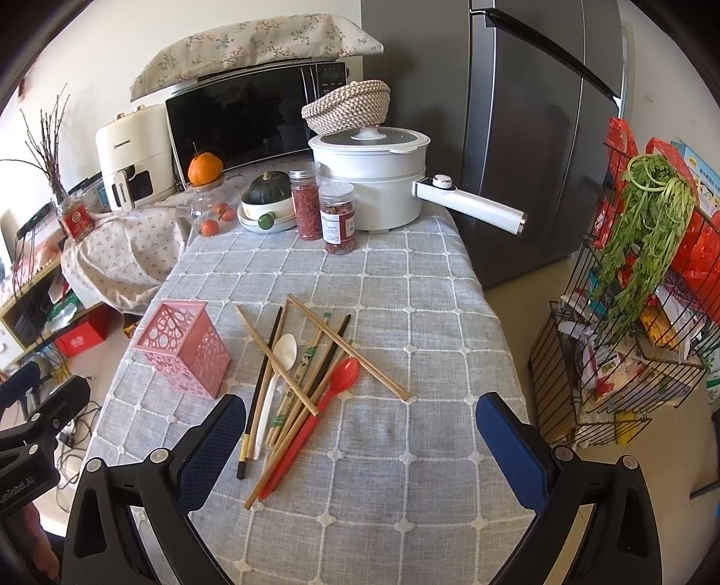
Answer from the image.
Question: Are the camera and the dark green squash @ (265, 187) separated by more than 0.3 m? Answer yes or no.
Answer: Yes

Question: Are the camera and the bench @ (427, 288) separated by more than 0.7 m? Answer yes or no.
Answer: No

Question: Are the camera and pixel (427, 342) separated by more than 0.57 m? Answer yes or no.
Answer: No

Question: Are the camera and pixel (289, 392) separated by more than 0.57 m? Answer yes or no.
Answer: No

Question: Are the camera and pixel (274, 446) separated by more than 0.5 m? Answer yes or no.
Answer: No

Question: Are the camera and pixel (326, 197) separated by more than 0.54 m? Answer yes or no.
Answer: No

